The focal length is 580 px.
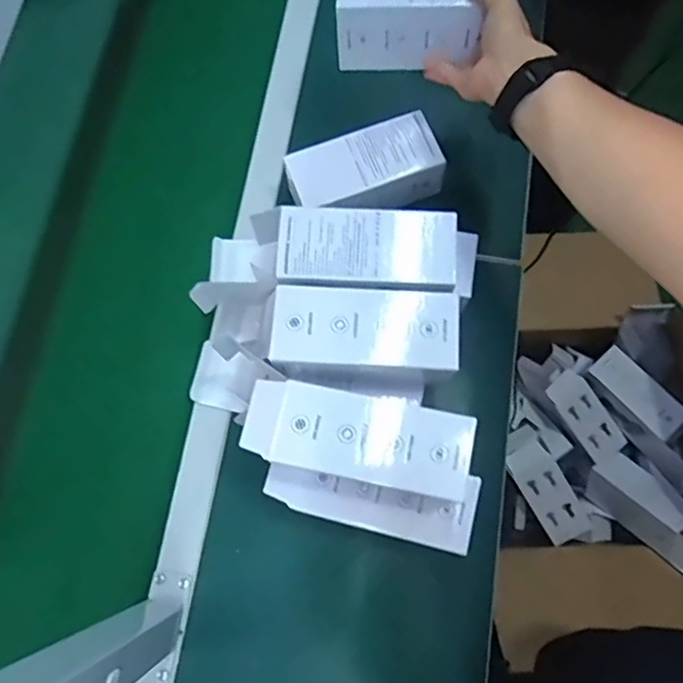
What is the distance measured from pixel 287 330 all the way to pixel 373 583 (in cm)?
29.0

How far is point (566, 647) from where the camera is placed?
77.0 centimetres

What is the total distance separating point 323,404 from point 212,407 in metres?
0.189

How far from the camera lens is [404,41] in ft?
1.869

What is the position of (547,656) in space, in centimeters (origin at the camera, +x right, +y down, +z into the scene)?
(27.7, 42.4, 78.1)

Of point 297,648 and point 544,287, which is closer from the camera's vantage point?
point 297,648

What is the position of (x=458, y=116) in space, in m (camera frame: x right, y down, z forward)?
(0.133, -0.256, 0.659)

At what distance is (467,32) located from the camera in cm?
55.3

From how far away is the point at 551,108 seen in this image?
432 millimetres

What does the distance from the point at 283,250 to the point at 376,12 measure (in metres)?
0.245

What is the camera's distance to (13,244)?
775 millimetres

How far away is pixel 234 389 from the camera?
2.065 feet

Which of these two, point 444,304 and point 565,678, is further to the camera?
point 565,678

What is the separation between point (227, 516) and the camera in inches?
23.61

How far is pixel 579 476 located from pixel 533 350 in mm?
278

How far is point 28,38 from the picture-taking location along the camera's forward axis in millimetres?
769

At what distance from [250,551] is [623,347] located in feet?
2.466

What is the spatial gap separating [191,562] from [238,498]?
80 mm

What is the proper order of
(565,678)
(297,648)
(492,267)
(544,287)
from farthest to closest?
(544,287)
(565,678)
(492,267)
(297,648)

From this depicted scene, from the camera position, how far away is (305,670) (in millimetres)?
565

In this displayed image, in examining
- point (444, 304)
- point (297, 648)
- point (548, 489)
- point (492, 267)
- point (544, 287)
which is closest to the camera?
point (444, 304)

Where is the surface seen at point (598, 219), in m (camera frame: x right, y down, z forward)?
(0.186, -0.088, 0.419)

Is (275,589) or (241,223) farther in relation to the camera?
(241,223)
